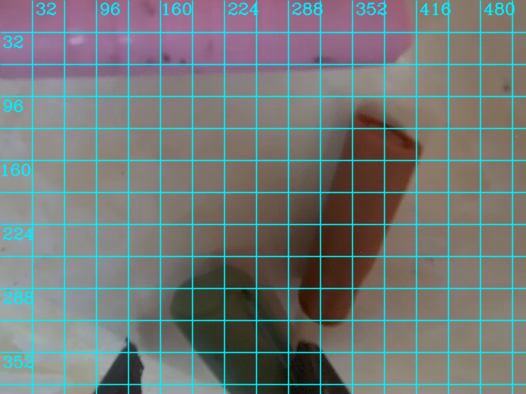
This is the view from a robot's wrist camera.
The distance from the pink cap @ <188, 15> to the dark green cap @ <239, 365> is 68mm.
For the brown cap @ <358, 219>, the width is 12mm.
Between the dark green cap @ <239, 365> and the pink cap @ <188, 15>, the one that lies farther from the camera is the dark green cap.
